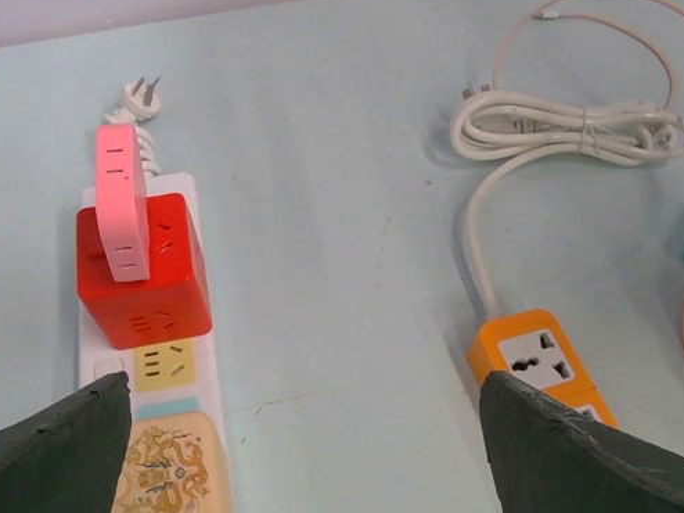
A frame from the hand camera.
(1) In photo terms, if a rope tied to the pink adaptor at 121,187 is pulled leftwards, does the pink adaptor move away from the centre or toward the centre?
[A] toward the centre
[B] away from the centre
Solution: [B]
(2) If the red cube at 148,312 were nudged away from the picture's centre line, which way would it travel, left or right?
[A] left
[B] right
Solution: [A]
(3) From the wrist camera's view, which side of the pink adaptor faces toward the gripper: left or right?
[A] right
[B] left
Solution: [A]
